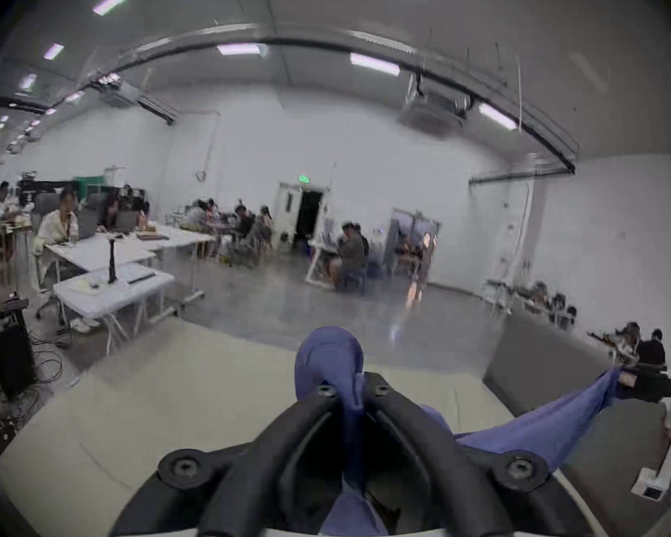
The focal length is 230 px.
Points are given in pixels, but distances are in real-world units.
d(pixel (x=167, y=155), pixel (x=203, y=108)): 2032 mm.
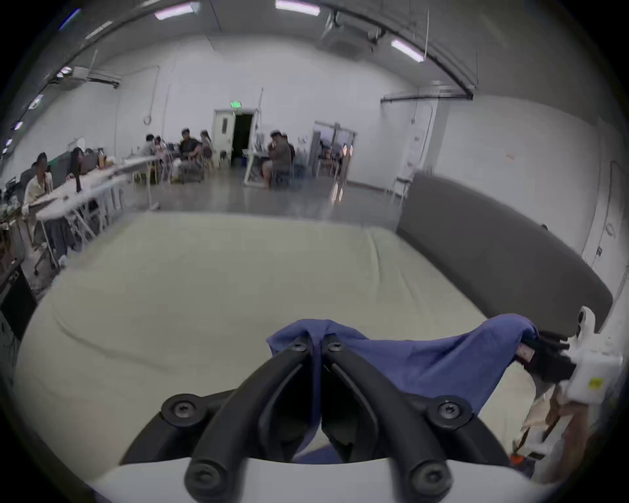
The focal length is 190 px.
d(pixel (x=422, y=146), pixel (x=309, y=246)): 7831 mm.
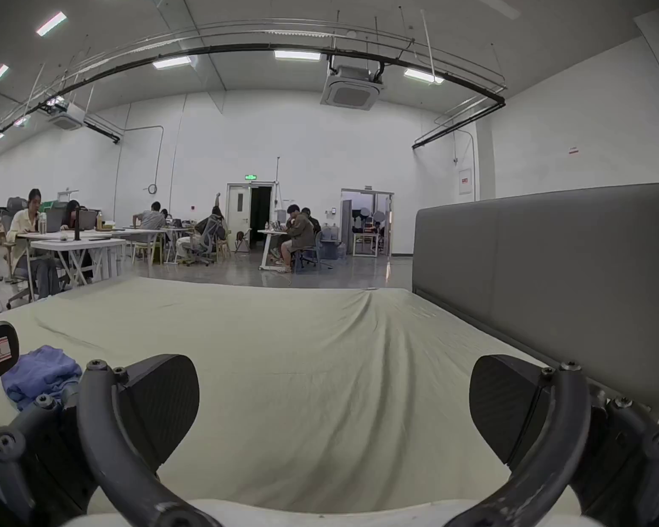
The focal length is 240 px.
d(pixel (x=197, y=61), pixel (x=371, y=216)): 6789 mm.
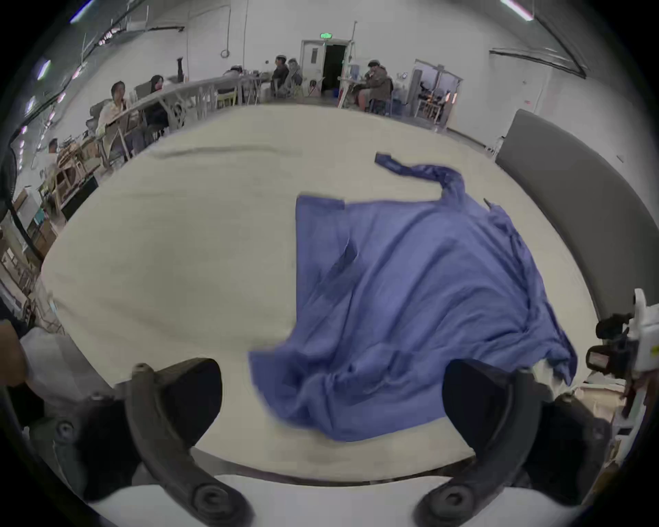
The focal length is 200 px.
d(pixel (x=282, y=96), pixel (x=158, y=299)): 4891 mm.
